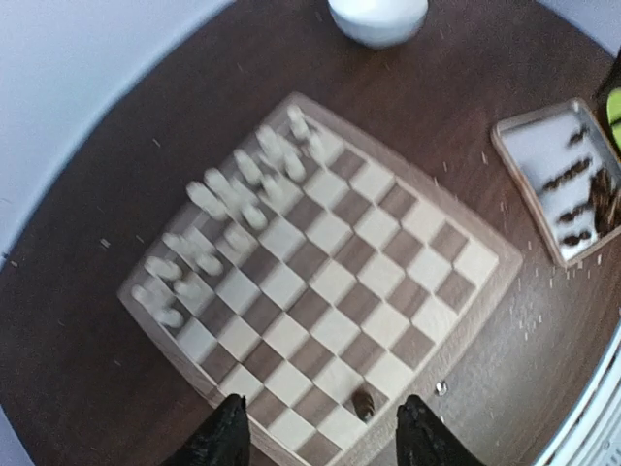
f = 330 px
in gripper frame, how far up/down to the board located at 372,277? 5.3 cm down
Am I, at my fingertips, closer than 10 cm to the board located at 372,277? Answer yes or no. no
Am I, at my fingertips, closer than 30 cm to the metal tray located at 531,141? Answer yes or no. no
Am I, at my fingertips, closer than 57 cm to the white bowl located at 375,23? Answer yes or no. yes
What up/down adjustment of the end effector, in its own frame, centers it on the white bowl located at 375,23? 17.9 cm up
